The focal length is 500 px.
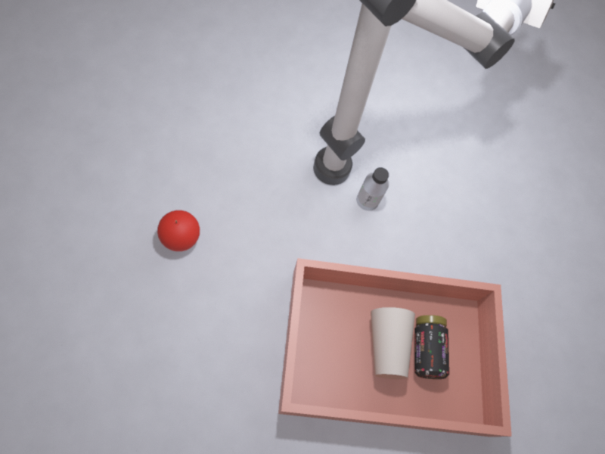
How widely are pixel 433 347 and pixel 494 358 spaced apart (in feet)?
0.367

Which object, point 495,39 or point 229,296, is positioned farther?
point 229,296

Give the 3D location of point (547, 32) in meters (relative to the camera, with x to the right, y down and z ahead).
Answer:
(0.643, -0.512, 1.307)

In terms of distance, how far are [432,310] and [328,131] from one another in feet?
1.305

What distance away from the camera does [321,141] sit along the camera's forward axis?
42.88 inches

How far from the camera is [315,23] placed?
1226mm

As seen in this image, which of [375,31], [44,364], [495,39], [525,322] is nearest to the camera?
[375,31]

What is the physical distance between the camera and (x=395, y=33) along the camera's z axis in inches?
48.91

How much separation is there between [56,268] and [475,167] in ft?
2.902

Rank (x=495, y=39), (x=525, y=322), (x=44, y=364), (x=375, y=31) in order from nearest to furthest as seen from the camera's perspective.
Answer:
(x=375, y=31) < (x=495, y=39) < (x=44, y=364) < (x=525, y=322)

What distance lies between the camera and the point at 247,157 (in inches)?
41.41

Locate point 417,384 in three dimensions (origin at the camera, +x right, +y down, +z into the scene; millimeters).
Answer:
(209, 284, 900)

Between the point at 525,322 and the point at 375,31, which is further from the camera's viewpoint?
the point at 525,322

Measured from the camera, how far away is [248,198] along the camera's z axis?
1.013 metres

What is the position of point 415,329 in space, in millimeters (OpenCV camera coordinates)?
(207, 187, 908)

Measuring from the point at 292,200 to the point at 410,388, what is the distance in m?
0.426

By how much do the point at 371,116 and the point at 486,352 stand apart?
22.01 inches

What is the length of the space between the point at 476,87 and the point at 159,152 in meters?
0.758

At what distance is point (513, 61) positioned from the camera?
4.102 ft

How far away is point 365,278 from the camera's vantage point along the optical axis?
0.917 m

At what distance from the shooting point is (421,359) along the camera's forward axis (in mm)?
871

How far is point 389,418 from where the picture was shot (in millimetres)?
802
